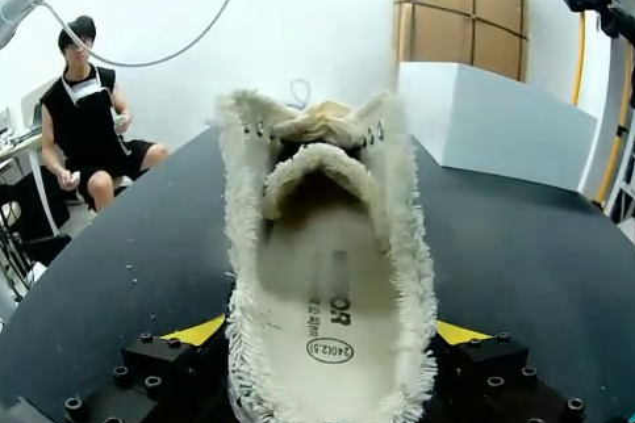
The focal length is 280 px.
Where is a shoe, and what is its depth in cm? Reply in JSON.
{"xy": [333, 306], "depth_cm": 11.3}
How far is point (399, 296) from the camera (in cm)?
8.6
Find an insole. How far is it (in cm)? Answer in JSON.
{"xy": [324, 268], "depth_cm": 13.1}
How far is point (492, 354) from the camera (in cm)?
6.5
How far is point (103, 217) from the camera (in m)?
0.203
